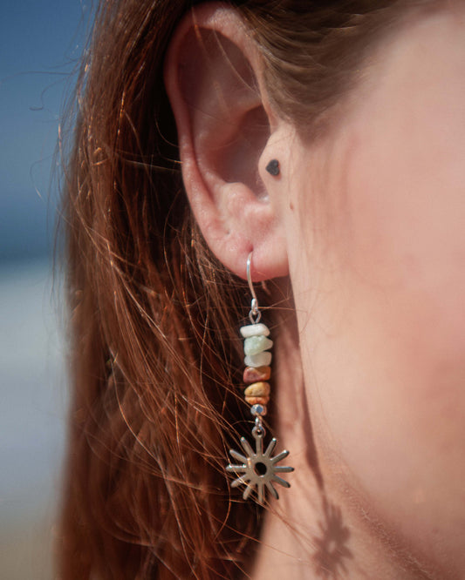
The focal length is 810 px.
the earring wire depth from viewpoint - 7.0 in
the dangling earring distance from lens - 7.0 in
